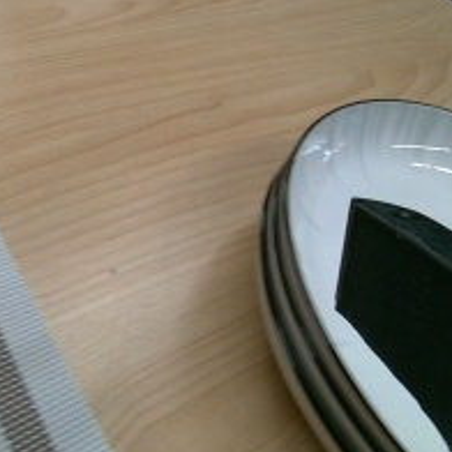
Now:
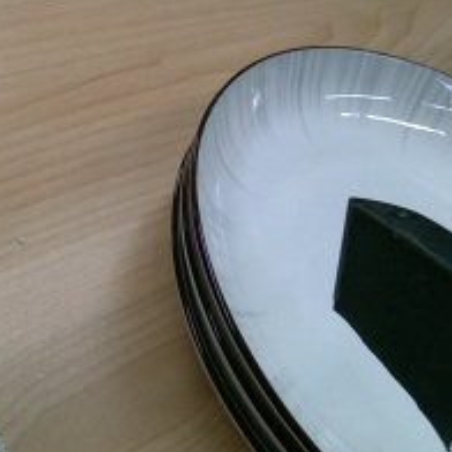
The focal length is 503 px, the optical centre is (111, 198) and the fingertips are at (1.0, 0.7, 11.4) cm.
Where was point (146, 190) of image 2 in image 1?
[219, 225]
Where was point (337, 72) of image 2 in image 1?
[395, 123]
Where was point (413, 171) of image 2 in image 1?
out of view
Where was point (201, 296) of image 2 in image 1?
[295, 317]
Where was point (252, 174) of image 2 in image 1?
[322, 213]
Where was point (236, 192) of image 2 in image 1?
[309, 230]
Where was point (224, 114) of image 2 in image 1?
[302, 159]
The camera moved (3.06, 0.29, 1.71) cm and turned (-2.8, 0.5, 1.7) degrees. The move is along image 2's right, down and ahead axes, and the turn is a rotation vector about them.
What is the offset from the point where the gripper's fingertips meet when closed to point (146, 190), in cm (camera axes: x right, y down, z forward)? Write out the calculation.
Same point in image 1: (219, 225)
Lens distortion: small
Without the rotation = (219, 225) rotated by (2.8, -0.5, -1.7) degrees = (215, 197)
Disparity in x = 215 − 146 = 69 px
Pixels from centre = 215 − 111 = 104 px
Depth = (focal length × move right − pixels from centre × move ahead) ÷ disparity = (503 × 3.06 − 104 × 1.71) ÷ 69 = (1539.18 − 177.84) ÷ 69 = 1361.34 ÷ 69 = 19.7 cm
Right of the camera = (x − centre x) × depth ÷ focal length = (146 − 111) × 19.7 ÷ 503 = 1.4 cm
Down from the camera = (y − centre y) × depth ÷ focal length = (190 − 198) × 19.7 ÷ 503 = -0.3 cm
From the fingertips = (right, down, depth) − fingertips = (1.4, -0.3, 19.7) − (1.0, 0.7, 11.4) = (0.4, -1.0, 8.3) cm
Between the fingers? no
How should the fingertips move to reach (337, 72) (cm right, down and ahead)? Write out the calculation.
Same point in image 1: (395, 123)
Lens distortion: small
Without the rotation = (395, 123) rotated by (2.8, -0.5, -1.7) degrees = (389, 90)
Disparity in x = 389 − 337 = 52 px
Pixels from centre = 389 − 111 = 278 px
Depth = (focal length × move right − pixels from centre × move ahead) ÷ disparity = (503 × 3.06 − 278 × 1.71) ÷ 52 = (1539.18 − 475.38) ÷ 52 = 1063.8 ÷ 52 = 20.5 cm
Right of the camera ≈ 9.3 cm
Down from the camera ≈ -5.2 cm
From the fingertips = (right, down, depth) − fingertips = (9.3, -5.2, 20.5) − (1.0, 0.7, 11.4) = (8.3, -5.9, 9.1) cm
Between the fingers? no
